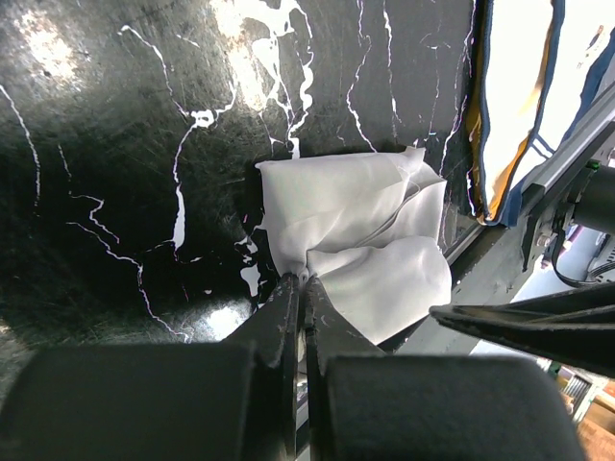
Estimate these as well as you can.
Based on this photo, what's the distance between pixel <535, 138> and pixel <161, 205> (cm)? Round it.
25 centimetres.
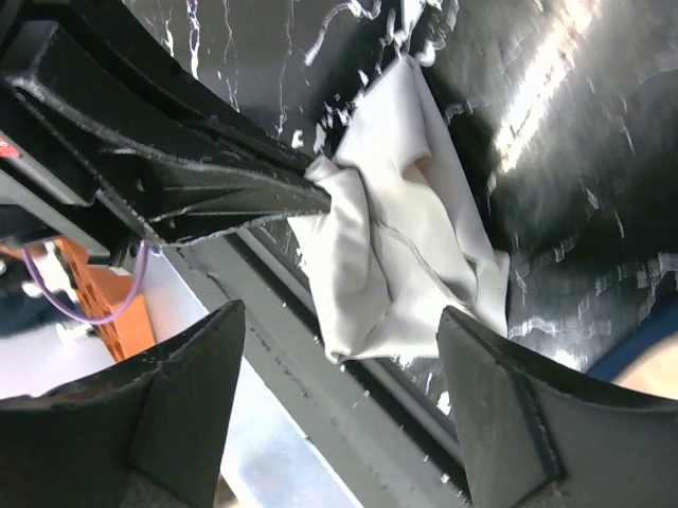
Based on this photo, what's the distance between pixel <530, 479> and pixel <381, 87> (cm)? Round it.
13 centimetres.
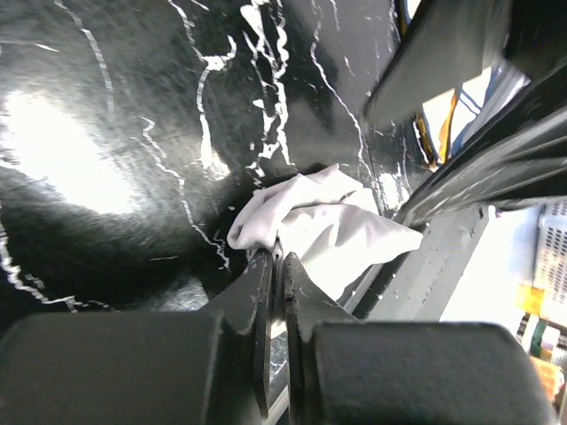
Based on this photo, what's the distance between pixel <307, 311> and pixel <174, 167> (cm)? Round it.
7 centimetres.
